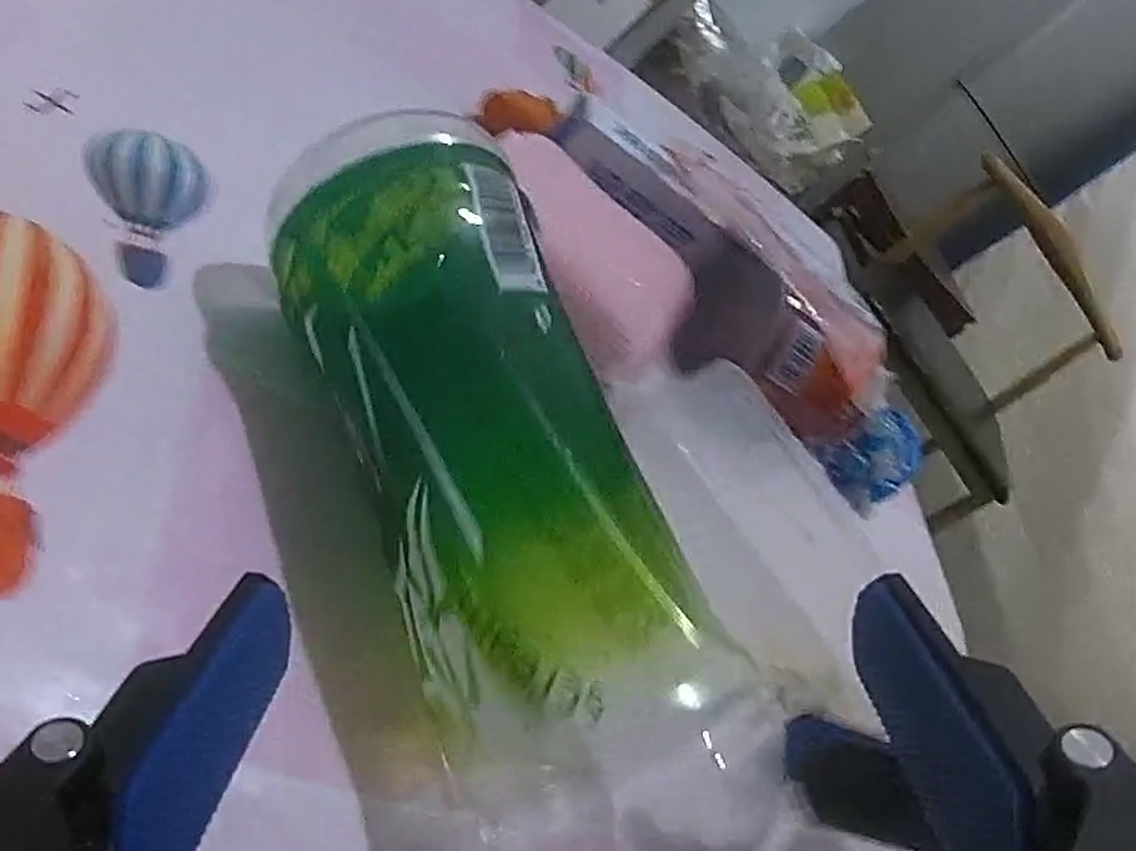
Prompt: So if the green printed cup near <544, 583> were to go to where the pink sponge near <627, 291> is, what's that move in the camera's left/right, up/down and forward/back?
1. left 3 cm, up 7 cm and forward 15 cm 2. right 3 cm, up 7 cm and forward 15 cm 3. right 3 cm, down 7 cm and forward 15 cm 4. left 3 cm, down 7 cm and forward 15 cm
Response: 2. right 3 cm, up 7 cm and forward 15 cm

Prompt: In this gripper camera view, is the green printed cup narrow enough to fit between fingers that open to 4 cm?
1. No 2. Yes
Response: 1. No

